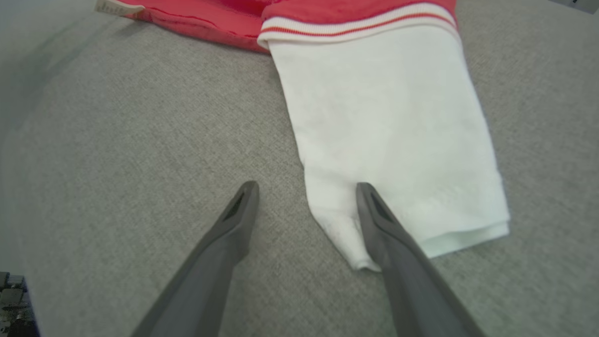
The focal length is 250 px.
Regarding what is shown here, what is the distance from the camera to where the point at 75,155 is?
144mm

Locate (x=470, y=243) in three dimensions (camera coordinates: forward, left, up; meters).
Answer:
(0.088, -0.062, -0.027)

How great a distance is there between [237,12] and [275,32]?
2.91 inches

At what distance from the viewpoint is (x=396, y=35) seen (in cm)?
13.0

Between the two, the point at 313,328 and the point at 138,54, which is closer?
the point at 313,328

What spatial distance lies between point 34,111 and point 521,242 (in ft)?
0.995

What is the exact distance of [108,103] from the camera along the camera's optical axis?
16.6 centimetres

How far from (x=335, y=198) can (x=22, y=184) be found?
0.187 meters

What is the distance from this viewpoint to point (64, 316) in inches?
3.80

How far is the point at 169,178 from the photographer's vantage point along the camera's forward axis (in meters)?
0.125

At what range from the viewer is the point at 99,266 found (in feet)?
0.345

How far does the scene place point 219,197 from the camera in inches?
4.52

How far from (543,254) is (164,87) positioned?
0.218 meters

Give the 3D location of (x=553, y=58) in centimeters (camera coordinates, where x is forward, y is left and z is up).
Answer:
(13.9, -15.0, 6.5)

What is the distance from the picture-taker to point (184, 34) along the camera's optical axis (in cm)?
20.6

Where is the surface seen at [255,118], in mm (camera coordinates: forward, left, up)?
(142, 25, 29)

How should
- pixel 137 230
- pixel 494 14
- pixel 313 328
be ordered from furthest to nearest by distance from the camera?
1. pixel 494 14
2. pixel 137 230
3. pixel 313 328

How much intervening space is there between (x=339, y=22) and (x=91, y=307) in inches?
7.18

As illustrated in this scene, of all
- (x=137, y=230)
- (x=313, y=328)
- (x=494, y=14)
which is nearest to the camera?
(x=313, y=328)

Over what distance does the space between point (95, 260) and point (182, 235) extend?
0.139ft

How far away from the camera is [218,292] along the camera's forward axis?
69 mm

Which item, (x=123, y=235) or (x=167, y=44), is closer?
(x=123, y=235)

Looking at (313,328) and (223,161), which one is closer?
(313,328)
